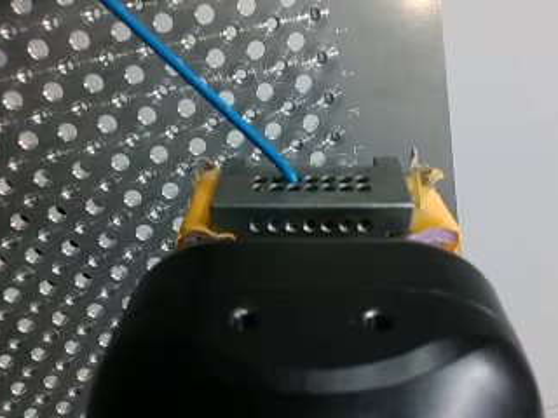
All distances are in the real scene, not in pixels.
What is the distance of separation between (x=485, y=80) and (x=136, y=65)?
0.329 meters

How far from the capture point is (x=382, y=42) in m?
0.260

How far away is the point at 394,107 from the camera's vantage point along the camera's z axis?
271 millimetres

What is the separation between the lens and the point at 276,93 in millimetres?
265

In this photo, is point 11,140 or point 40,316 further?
point 40,316

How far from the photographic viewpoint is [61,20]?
0.248m

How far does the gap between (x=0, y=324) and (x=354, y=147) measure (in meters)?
0.222

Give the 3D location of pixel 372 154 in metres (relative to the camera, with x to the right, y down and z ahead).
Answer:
(0.050, -0.030, 0.280)

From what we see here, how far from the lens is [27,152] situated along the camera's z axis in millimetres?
268

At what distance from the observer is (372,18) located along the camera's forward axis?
0.838 feet

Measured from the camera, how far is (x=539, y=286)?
539 mm

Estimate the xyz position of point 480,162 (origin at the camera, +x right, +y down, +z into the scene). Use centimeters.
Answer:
(18.8, -4.3, 48.4)

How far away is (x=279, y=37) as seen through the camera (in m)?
0.256

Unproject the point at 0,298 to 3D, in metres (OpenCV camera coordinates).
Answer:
(-0.154, 0.050, 0.296)

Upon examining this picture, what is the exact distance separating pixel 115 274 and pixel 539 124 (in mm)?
402

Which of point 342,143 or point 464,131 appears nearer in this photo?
point 342,143

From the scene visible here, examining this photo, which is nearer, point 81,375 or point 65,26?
point 65,26

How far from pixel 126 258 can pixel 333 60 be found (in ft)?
0.507

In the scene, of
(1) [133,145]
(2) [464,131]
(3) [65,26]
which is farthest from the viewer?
(2) [464,131]

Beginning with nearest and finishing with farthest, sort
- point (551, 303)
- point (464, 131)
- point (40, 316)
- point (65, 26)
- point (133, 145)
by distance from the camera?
point (65, 26), point (133, 145), point (40, 316), point (464, 131), point (551, 303)

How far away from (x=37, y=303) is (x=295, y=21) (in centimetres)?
21.0

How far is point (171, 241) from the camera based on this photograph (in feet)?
0.953
